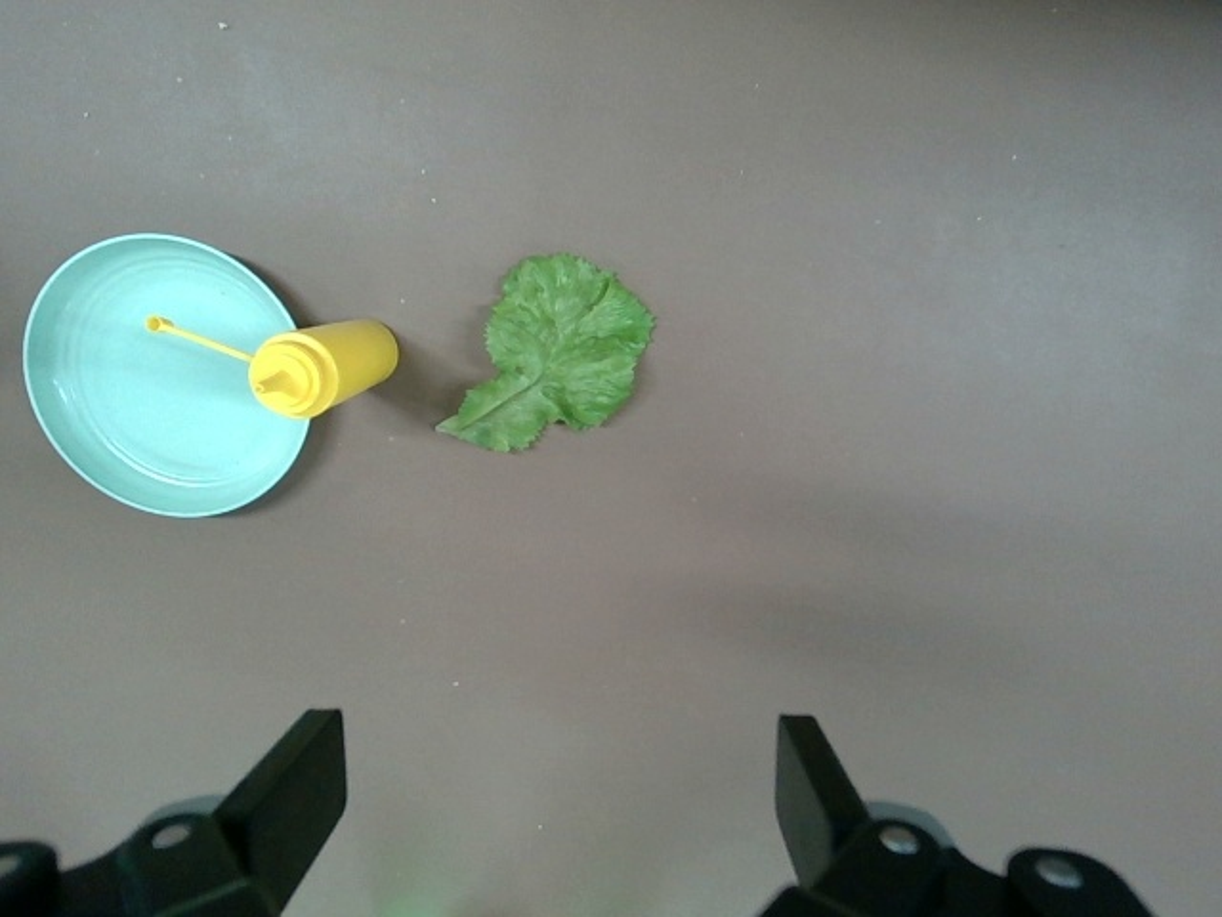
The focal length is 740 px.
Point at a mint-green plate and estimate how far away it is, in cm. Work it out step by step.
Position in the image: (155, 415)
Edges: (144, 235), (181, 515)
Apparent size = √((181 − 144)² + (515 − 235)²) = 282 px
Actual size ≈ 19.7 cm
Depth = focal length × actual size ÷ apparent size = 740 × 19.7 ÷ 282 = 51.7 cm
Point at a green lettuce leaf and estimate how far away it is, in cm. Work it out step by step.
Position in the image: (566, 335)
Edges: (516, 450), (599, 268)
Apparent size = √((599 − 516)² + (450 − 268)²) = 200 px
Actual size ≈ 14.5 cm
Depth = focal length × actual size ÷ apparent size = 740 × 14.5 ÷ 200 = 53.6 cm
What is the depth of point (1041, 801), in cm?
63.5
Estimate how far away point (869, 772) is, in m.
0.62
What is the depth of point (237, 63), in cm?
48.8
